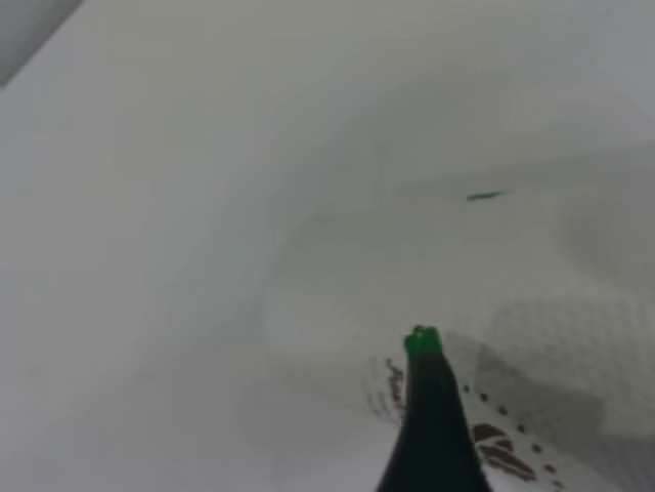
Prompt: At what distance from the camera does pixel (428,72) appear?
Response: Maybe 230 mm.

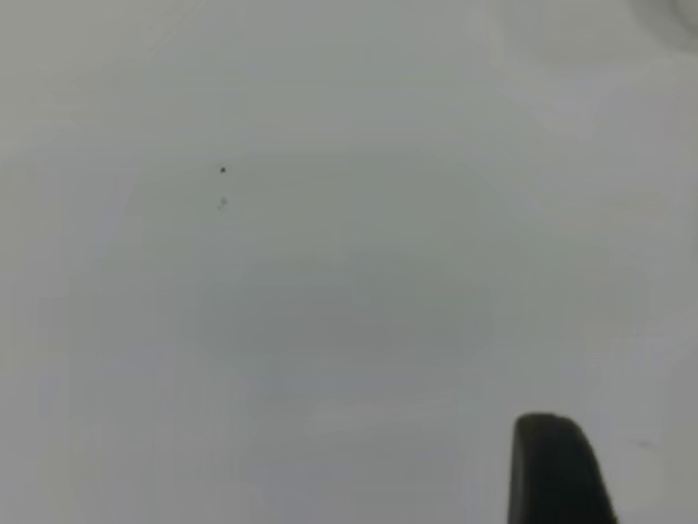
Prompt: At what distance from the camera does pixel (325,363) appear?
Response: Maybe 504 mm.

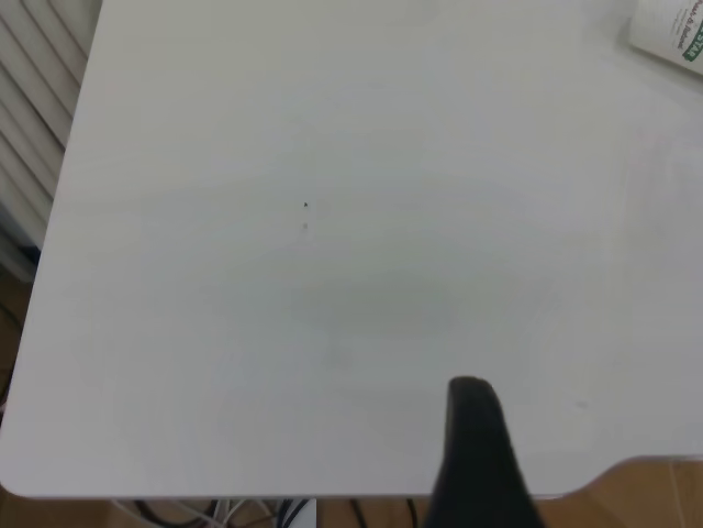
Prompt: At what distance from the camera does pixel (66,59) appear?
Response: Maybe 741 mm.

